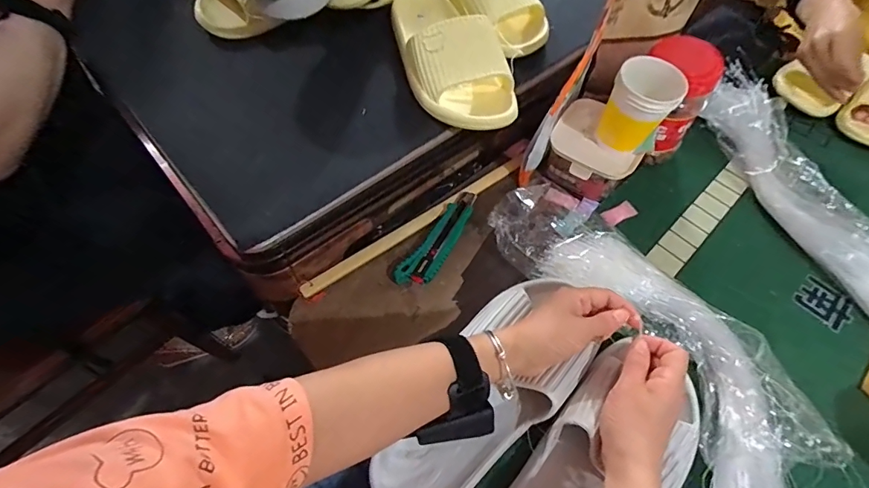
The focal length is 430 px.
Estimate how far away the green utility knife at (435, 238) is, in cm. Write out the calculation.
Opposite edges: (476, 195), (398, 285)
Real size across the line of sight ≈ 14.3 cm
Apparent size = sqrt((476 - 398)^2 + (285 - 195)^2) = 119 px
Depth = focal length * real size / apparent size = 430 * 14.3 / 119 = 51.7 cm
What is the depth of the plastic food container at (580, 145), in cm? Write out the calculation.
Opposite edges: (605, 104), (552, 182)
Real size across the line of sight ≈ 12.4 cm
Apparent size = sqrt((605 - 552)^2 + (182 - 104)^2) = 94 px
Depth = focal length * real size / apparent size = 430 * 12.4 / 94 = 56.7 cm
